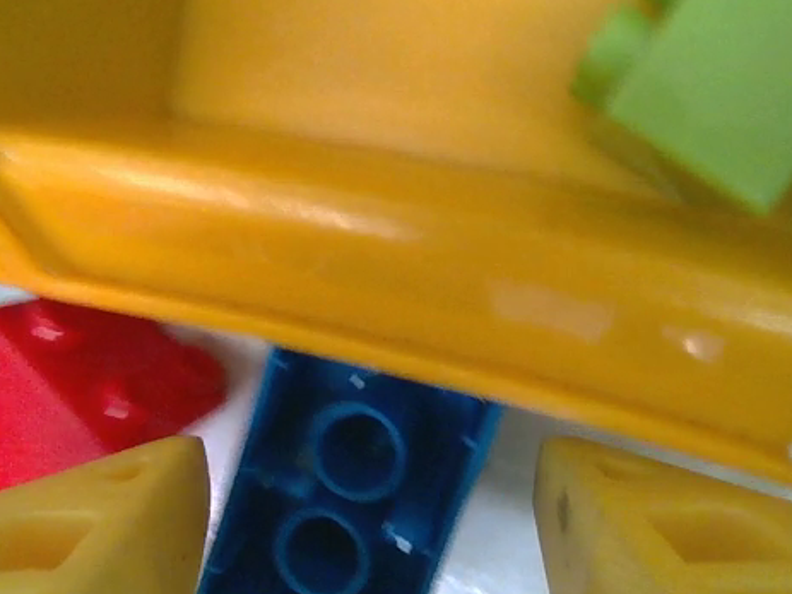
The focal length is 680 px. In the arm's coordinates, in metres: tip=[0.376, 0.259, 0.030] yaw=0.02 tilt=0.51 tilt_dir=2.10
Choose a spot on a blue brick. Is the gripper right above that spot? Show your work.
Blue brick: at (342, 507)
Spot straight below the gripper: (372, 470)
Offset right in the picture ~ -0.003 m
Offset up in the picture ~ -0.005 m
Picture right, in the arm's axes = (cos(yaw), sin(yaw)) = (cos(0.02), sin(0.02)) = (1.000, 0.020)
Picture up, in the arm's axes = (-sin(yaw), cos(yaw)) = (-0.020, 1.000)
Move = offset right * picture right + offset up * picture up = -0.003 * (1.000, 0.020) + (-0.005) * (-0.020, 1.000) = (-0.003, -0.005) m
Goal = tip + move = (0.376, 0.259) + (-0.003, -0.005) = (0.373, 0.254) m
Length of the move = sqrt((-0.003)**2 + (-0.005)**2) = 0.006 m
Lined up (within 0.02 m)? 0.006 < 0.02, so yes
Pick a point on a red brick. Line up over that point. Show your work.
Red brick: at (11, 397)
Spot straight below the gripper: (372, 470)
Offset right in the picture ~ -0.048 m
Offset up in the picture ~ 0.010 m
Picture right, in the arm's axes = (cos(yaw), sin(yaw)) = (cos(0.02), sin(0.02)) = (1.000, 0.020)
Picture up, in the arm's axes = (-sin(yaw), cos(yaw)) = (-0.020, 1.000)
Move = offset right * picture right + offset up * picture up = -0.048 * (1.000, 0.020) + 0.010 * (-0.020, 1.000) = (-0.048, 0.009) m
Goal = tip + move = (0.376, 0.259) + (-0.048, 0.009) = (0.328, 0.268) m
Length of the move = sqrt((-0.048)**2 + 0.009**2) = 0.049 m
Lined up already (within 0.02 m)? 0.049 >= 0.02, so no
